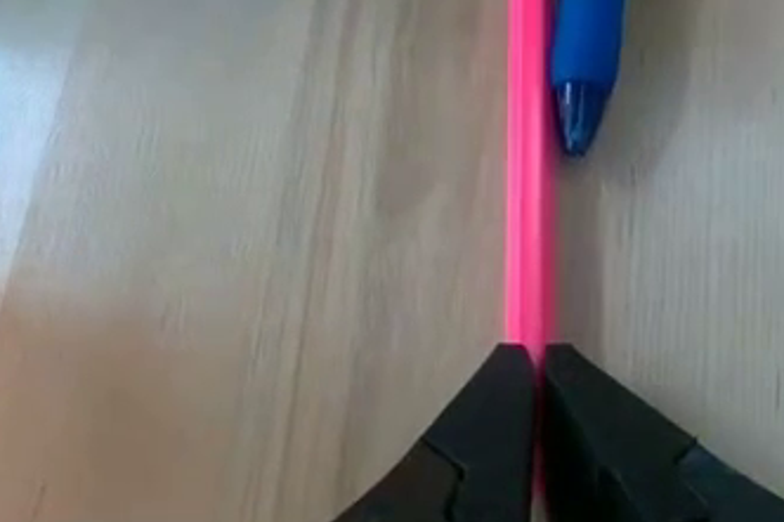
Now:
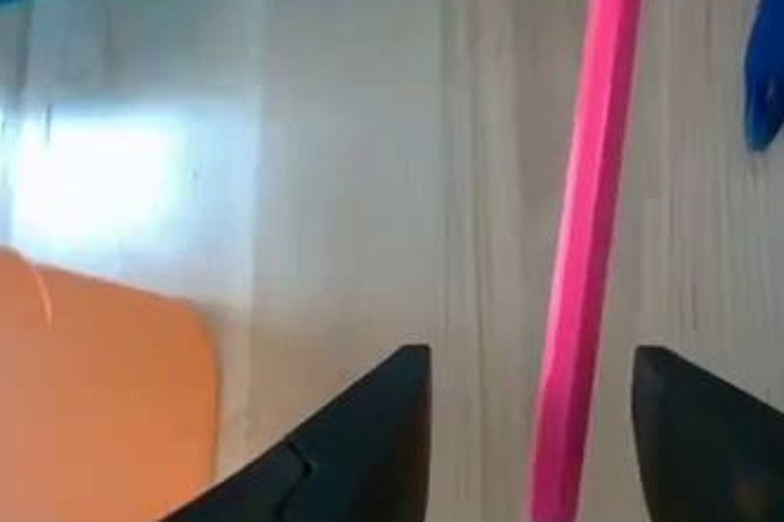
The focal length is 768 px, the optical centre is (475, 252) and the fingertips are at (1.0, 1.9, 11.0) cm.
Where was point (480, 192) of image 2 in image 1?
[327, 194]
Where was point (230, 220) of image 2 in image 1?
out of view
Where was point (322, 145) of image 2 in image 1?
[142, 111]
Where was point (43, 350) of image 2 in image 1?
out of view
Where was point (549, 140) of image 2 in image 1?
[414, 151]
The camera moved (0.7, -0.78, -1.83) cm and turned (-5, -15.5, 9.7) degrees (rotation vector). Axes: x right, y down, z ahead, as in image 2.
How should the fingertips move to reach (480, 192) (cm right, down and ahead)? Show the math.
Match in image 1: (327, 194)
Lens distortion: small
Corrected for the turn = (327, 194) rotated by (5, 15.5, -9.7) degrees = (522, 136)
Parallax in y = 136 - 192 = -56 px
Pixels from centre = 136 - 252 = -116 px
Depth = (focal length · move down - pixels from centre · move ahead) / parallax = (768 · (-0.78) - (-116) · (-1.83)) / (-56) = (-599.04 - 212.28) / (-56) = -811.32 / (-56) = 14.5 cm
Right of the camera = (x - centre x) · depth / focal length = (480 - 475) · 14.5 / 768 = 0.1 cm
Down from the camera = (y - centre y) · depth / focal length = (192 - 252) · 14.5 / 768 = -1.1 cm
From the fingertips = (right, down, depth) - fingertips = (0.1, -1.1, 14.5) - (1.0, 1.9, 11.0) = (-0.9, -3.0, 3.5) cm
Between the fingers? no
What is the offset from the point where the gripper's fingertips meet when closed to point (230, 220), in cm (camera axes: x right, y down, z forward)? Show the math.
Match in image 1: out of view, so can't triangulate
Depth ≈ 17.7 cm
Right of the camera = (x - centre x) · depth / focal length = (230 - 475) · 17.7 / 768 = -5.6 cm
Down from the camera = (y - centre y) · depth / focal length = (220 - 252) · 17.7 / 768 = -0.7 cm
From the fingertips = (right, down, depth) - fingertips = (-5.6, -0.7, 17.7) - (1.0, 1.9, 11.0) = (-6.6, -2.6, 6.7) cm
Between the fingers? no
